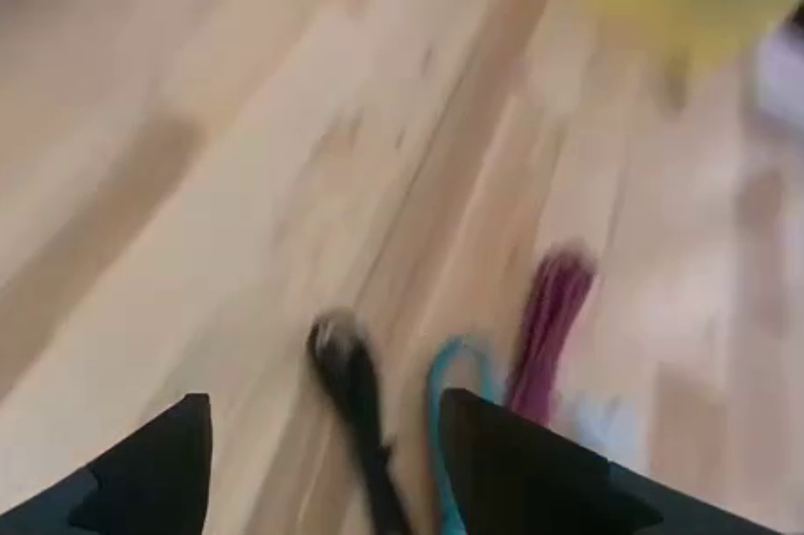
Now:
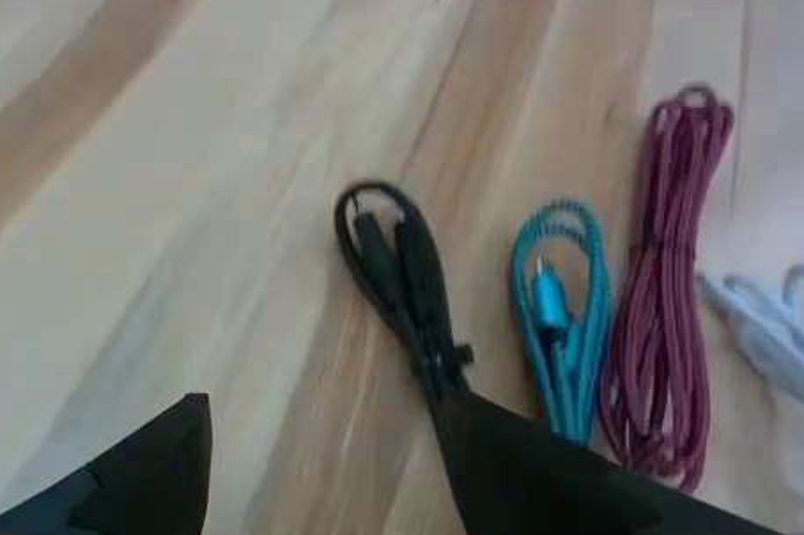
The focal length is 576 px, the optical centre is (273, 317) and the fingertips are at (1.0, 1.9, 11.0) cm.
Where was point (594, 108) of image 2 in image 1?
[501, 252]
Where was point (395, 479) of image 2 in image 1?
out of view
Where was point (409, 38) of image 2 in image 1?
[370, 188]
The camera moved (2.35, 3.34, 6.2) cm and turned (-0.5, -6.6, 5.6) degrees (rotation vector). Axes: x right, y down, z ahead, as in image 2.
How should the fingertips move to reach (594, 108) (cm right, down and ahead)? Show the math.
Match in image 1: (501, 252)
Lens distortion: small
With the camera's turn undone = (501, 252) rotated by (0.5, 6.6, -5.6) degrees = (574, 217)
Disparity in y = 217 - 108 = 109 px
Pixels from centre = 217 - 317 = -100 px
Depth = (focal length * move down - pixels from centre * move ahead) / disparity = (576 * 3.34 - (-100) * 6.2) / 109 = (1923.84 - (-620)) / 109 = 2543.84 / 109 = 23.3 cm
Right of the camera: about 13.2 cm
Down from the camera: about -8.5 cm
From the fingertips = (right, down, depth) - fingertips = (13.2, -8.5, 23.3) - (1.0, 1.9, 11.0) = (12.2, -10.4, 12.3) cm
Between the fingers? no
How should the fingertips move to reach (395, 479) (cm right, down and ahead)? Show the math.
Match in image 1: out of view, so can't triangulate
Depth: about 14.9 cm
Right of the camera = (x - centre x) * depth / focal length = (395 - 273) * 14.9 / 576 = 3.2 cm
Down from the camera = (y - centre y) * depth / focal length = (479 - 317) * 14.9 / 576 = 4.2 cm
From the fingertips = (right, down, depth) - fingertips = (3.2, 4.2, 14.9) - (1.0, 1.9, 11.0) = (2.2, 2.3, 3.9) cm
Between the fingers? no
